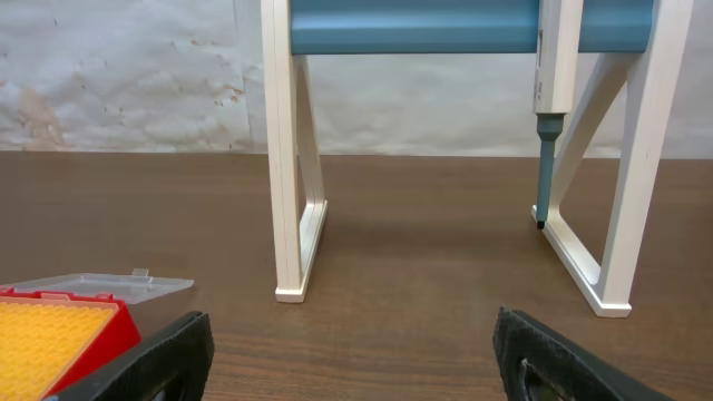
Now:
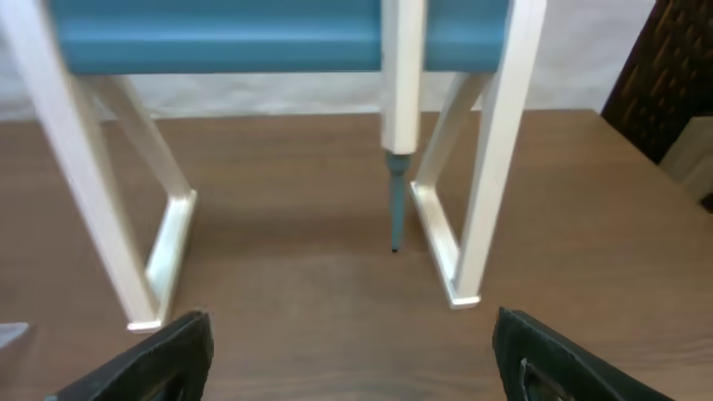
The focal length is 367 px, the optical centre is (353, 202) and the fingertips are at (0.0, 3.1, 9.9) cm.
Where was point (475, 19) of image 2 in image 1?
[624, 5]
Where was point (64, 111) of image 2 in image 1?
[284, 86]
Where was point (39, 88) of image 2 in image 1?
[270, 64]
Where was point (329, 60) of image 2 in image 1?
[493, 41]
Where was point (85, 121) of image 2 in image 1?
[292, 100]
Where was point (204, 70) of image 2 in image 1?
[392, 51]
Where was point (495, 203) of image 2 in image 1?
[647, 196]
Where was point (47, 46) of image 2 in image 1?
[284, 31]
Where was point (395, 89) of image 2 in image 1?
[555, 54]
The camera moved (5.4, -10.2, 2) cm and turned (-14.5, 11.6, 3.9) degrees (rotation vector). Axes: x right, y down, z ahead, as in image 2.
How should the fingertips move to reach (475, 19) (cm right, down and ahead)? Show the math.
Match in image 1: (624, 5)
Lens distortion: small
Corrected for the turn = (624, 5) rotated by (14.5, -11.6, -3.9) degrees = (543, -117)
Parallax in y = -117 − 19 = -136 px
Pixels from centre = -117 − 202 = -319 px
Depth = (focal length × move down − pixels from centre × move ahead) / parallax = (367 × (-10.2) − (-319) × 2) / (-136) = (-3743.4 − (-638)) / (-136) = -3105.4 / (-136) = 22.8 cm
Right of the camera = (x − centre x) × depth / focal length = (475 − 353) × 22.8 / 367 = 7.6 cm
Down from the camera = (y − centre y) × depth / focal length = (19 − 202) × 22.8 / 367 = -11.4 cm
From the fingertips = (right, down, depth) − fingertips = (7.6, -11.4, 22.8) − (0.0, 3.1, 9.9) = (7.6, -14.5, 12.9) cm
Between the fingers? no
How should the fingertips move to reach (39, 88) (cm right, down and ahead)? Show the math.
Match in image 1: (270, 64)
Lens distortion: small
Corrected for the turn = (270, 64) rotated by (14.5, -11.6, -3.9) degrees = (152, -63)
Parallax in y = -63 − 88 = -151 px
Pixels from centre = -63 − 202 = -265 px
Depth = (focal length × move down − pixels from centre × move ahead) / parallax = (367 × (-10.2) − (-265) × 2) / (-151) = (-3743.4 − (-530)) / (-151) = -3213.4 / (-151) = 21.3 cm
Right of the camera ≈ -18.5 cm
Down from the camera ≈ -6.7 cm
From the fingertips = (right, down, depth) − fingertips = (-18.5, -6.7, 21.3) − (0.0, 3.1, 9.9) = (-18.5, -9.8, 11.4) cm
Between the fingers? no
